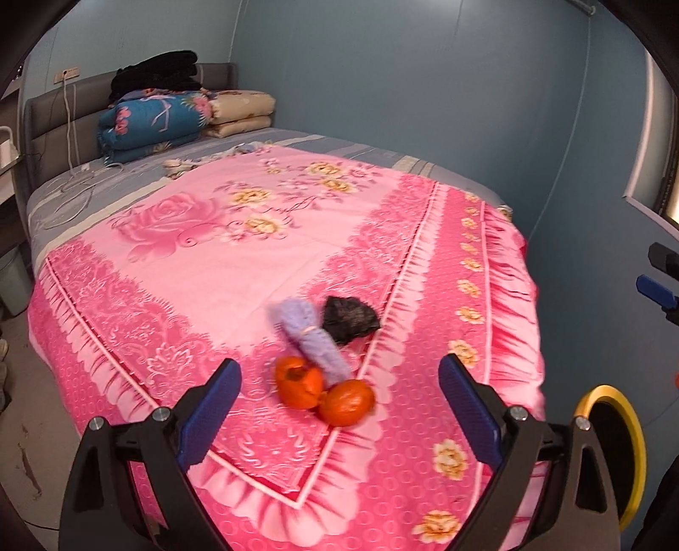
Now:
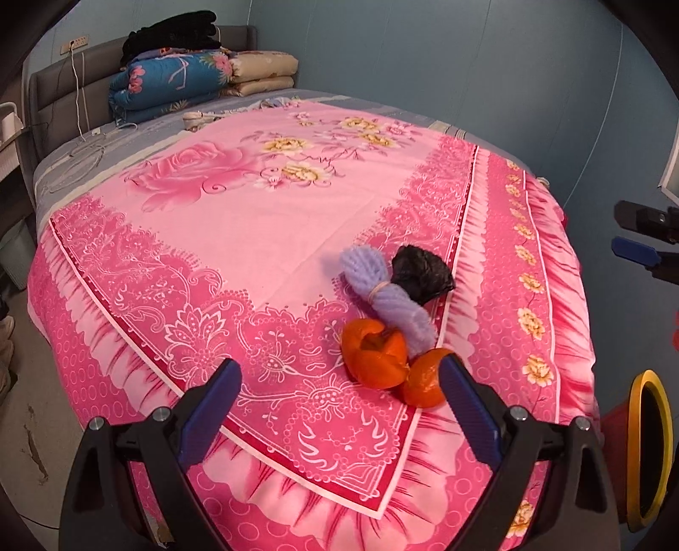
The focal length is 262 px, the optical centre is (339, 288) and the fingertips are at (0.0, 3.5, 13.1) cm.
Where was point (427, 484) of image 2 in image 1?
[340, 487]
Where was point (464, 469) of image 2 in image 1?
[375, 478]
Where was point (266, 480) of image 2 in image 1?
[217, 472]
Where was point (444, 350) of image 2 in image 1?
[362, 381]
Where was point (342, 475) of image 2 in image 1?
[270, 472]
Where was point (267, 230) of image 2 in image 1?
[228, 282]
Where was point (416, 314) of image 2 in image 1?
[323, 354]
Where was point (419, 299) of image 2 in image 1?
[344, 339]
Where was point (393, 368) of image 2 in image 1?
[306, 395]
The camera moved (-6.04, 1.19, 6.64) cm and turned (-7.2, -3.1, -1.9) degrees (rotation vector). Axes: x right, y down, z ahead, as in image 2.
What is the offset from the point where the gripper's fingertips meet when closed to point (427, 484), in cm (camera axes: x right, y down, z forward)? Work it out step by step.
Match in image 1: (340, 487)
Lens distortion: too large to triangulate
Depth ≈ 14.9 cm
Right of the camera ≈ 6.7 cm
Down from the camera ≈ 15.0 cm
Offset = (right, down, depth) - fingertips = (6.7, 15.0, 14.9) - (0.0, 3.5, 13.1) = (6.7, 11.5, 1.8) cm
Between the fingers? no
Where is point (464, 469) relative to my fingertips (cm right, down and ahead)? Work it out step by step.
Match in image 1: (375, 478)
Lens distortion: too large to triangulate
Depth ≈ 15.7 cm
Right of the camera ≈ 10.2 cm
Down from the camera ≈ 14.8 cm
Offset = (right, down, depth) - fingertips = (10.2, 14.8, 15.7) - (0.0, 3.5, 13.1) = (10.2, 11.3, 2.6) cm
Between the fingers? no
